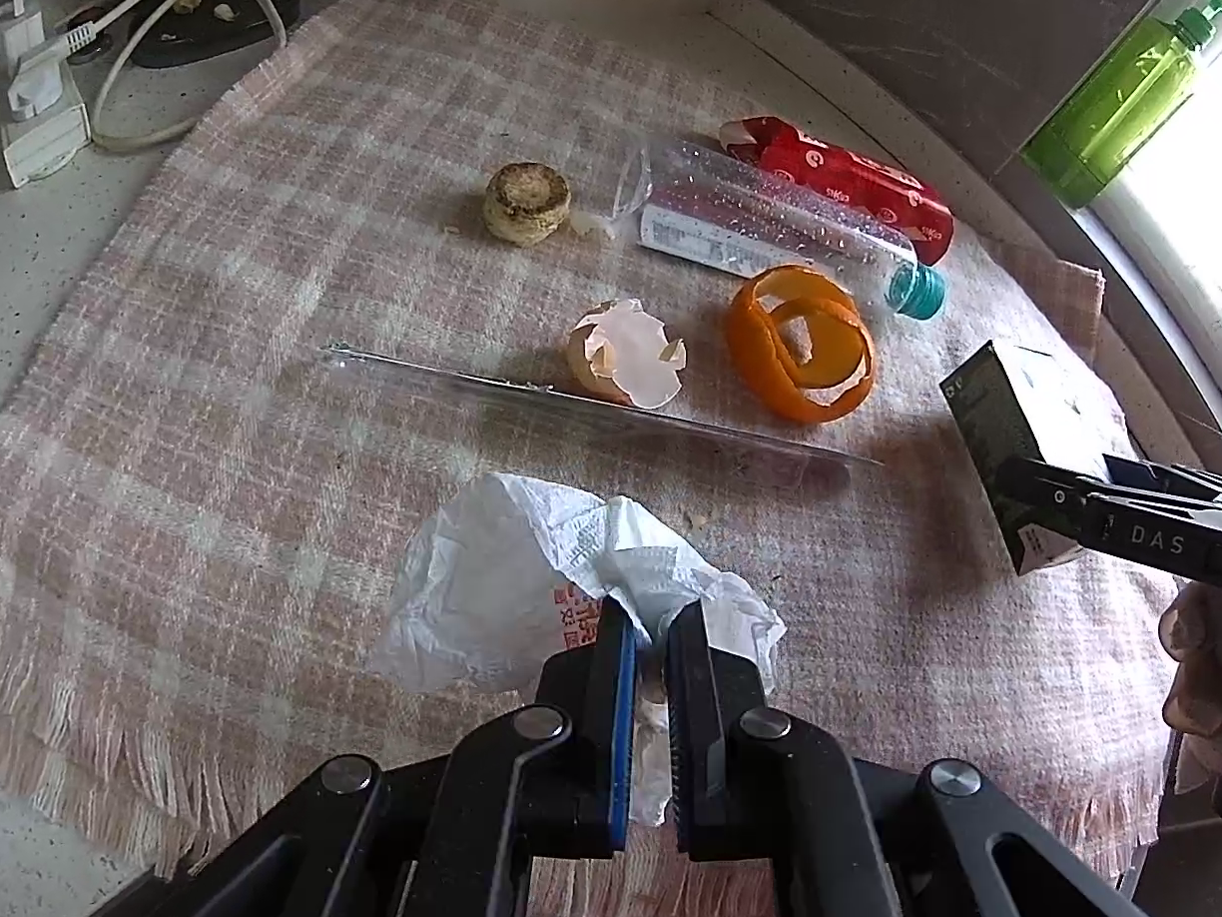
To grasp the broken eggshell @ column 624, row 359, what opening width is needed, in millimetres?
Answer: Best guess: 44 millimetres.
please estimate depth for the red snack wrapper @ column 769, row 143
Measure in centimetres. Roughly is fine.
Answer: Estimated at 30 centimetres.
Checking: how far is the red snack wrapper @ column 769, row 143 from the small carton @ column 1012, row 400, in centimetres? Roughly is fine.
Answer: Looks like 18 centimetres.
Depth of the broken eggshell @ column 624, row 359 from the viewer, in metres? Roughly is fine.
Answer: Around 0.22 metres.
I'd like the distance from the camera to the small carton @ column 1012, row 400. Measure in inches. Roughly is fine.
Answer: The camera is 10 inches from the small carton @ column 1012, row 400.
